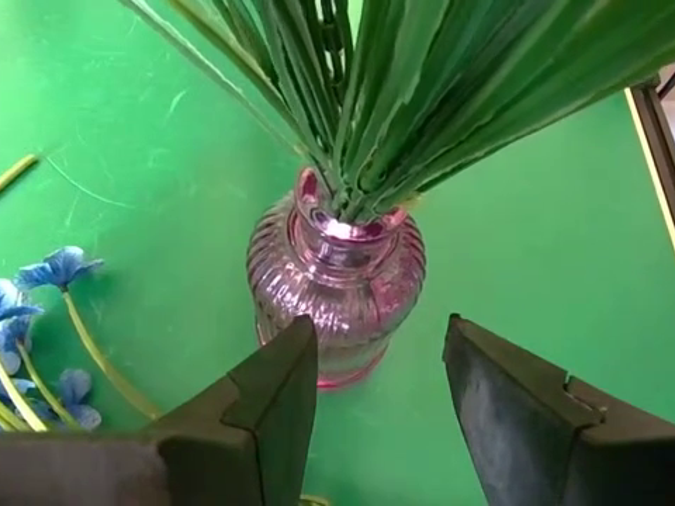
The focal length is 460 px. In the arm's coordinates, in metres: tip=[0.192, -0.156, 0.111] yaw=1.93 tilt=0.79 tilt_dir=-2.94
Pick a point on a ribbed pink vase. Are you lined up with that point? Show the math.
Ribbed pink vase: at (338, 286)
Spot straight below the gripper: (327, 399)
Offset right in the picture ≈ -0.009 m (measured parallel to the ground, though from here the point appears right of the landing spot)
Offset up in the picture ≈ 0.021 m
Picture right, in the arm's axes = (cos(yaw), sin(yaw)) = (cos(1.93), sin(1.93)) = (-0.352, 0.936)
Picture up, in the arm's axes = (-sin(yaw), cos(yaw)) = (-0.936, -0.352)
Move = offset right * picture right + offset up * picture up = -0.009 * (-0.352, 0.936) + 0.021 * (-0.936, -0.352) = (-0.016, -0.016) m
New position = tip + move = (0.192, -0.156) + (-0.016, -0.016) = (0.176, -0.172) m
Length of the move = sqrt((-0.016)^2 + (-0.016)^2) = 0.023 m
Lined up (within 0.02 m)? 0.023 >= 0.02, so no
